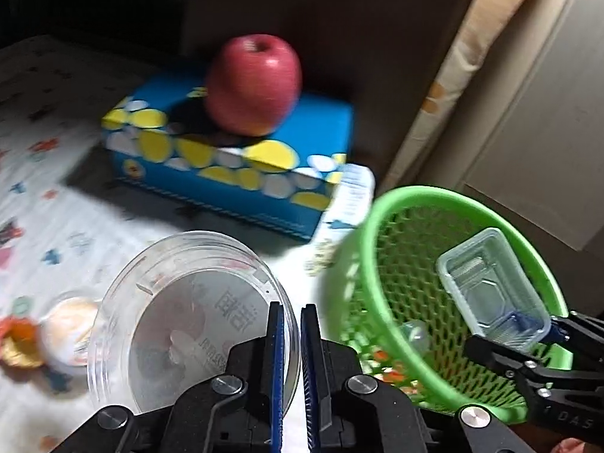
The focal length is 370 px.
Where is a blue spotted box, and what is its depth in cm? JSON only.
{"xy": [279, 181], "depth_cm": 30.5}
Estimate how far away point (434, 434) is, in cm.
6.8
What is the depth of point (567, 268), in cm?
72.7
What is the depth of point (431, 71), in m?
0.361
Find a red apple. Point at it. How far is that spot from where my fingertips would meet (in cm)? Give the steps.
Where the fingertips would meet: at (286, 317), depth ≈ 13.1 cm
Red apple: at (253, 81), depth ≈ 27.0 cm
Forward = object depth − fingertip depth = 27.0 − 13.1 = 13.9 cm
Right of the fingertips ≈ -2.6 cm
Down from the fingertips ≈ -14.4 cm
Total distance = √(forward² + right² + down²) = √(13.9² + (-2.6)² + (-14.4)²) = 20.2 cm
